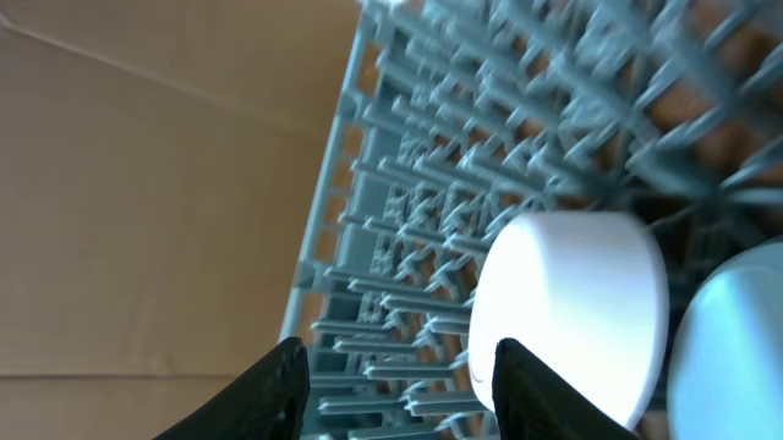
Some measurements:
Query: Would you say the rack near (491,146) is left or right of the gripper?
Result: right
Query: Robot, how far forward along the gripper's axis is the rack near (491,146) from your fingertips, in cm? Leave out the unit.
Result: 27
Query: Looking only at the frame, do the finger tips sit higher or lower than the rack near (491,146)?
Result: lower
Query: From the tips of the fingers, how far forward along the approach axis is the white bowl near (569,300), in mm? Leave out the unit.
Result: 56
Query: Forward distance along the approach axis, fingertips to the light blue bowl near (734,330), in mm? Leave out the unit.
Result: 29
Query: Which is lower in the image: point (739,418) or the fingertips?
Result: point (739,418)
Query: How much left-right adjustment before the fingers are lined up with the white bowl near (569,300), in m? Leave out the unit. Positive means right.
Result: 0.07
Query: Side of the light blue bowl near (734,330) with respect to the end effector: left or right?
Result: right
